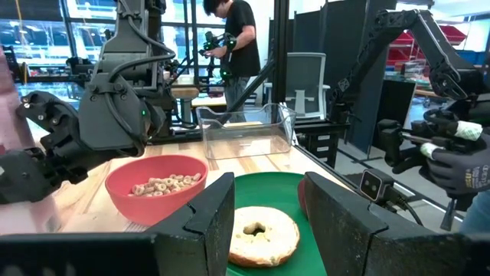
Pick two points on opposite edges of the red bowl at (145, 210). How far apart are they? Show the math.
Physical size ≈ 14.8 cm
Edge pixels: (115, 206), (203, 162)
Size in the image = √((203 − 115)² + (206 − 162)²) = 98 px
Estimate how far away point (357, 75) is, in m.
0.769
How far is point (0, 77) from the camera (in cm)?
26.8
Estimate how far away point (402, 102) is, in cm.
288.7
